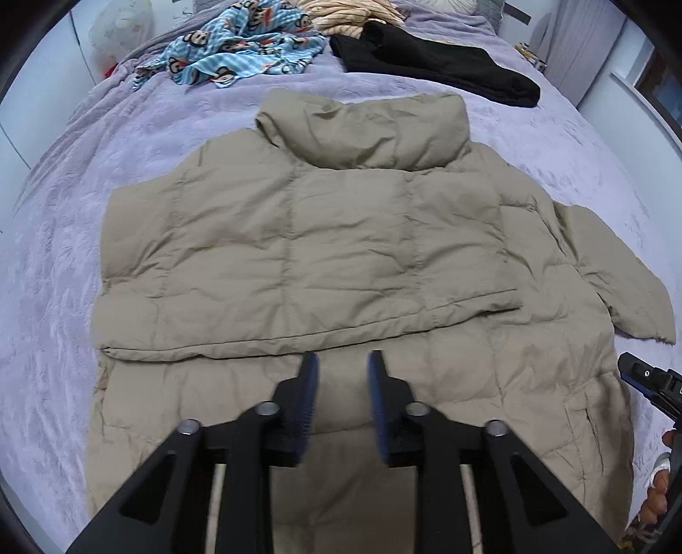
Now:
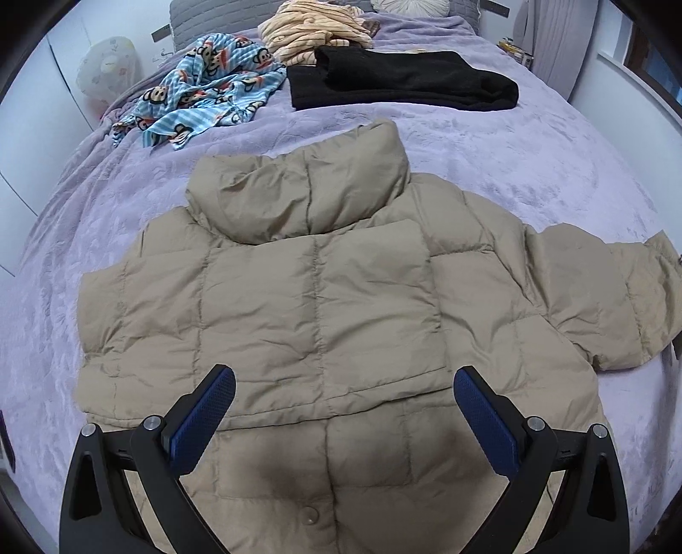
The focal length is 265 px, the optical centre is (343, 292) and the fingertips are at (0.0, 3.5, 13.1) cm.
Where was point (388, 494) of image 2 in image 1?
[482, 406]
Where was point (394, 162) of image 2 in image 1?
[465, 126]
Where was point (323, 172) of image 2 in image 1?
[408, 121]
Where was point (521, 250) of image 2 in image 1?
[554, 216]
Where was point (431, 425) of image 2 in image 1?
[509, 340]
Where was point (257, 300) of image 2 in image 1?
[360, 214]
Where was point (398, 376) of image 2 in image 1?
[488, 290]
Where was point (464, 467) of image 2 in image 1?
[535, 380]
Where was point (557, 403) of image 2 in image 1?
[590, 332]
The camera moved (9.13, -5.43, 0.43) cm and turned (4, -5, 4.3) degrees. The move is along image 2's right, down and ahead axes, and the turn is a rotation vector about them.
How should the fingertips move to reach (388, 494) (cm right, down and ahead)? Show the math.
Same point in image 1: (482, 406)
Lens distortion: too large to triangulate
Estimated depth ≈ 14.1 cm
Right of the camera ≈ 3.1 cm
Down from the camera ≈ 14.0 cm
Offset = (right, down, depth) − fingertips = (3.1, 14.0, 14.1) − (0.0, 3.5, 13.1) = (3.1, 10.5, 1.0) cm
Would the fingertips close on that exact spot? no
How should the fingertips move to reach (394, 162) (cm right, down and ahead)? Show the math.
Same point in image 1: (465, 126)
Lens distortion: too large to triangulate
Estimated depth ≈ 21.9 cm
Right of the camera ≈ 4.7 cm
Down from the camera ≈ -11.9 cm
Offset = (right, down, depth) − fingertips = (4.7, -11.9, 21.9) − (0.0, 3.5, 13.1) = (4.7, -15.4, 8.8) cm
Would the fingertips close on that exact spot? no
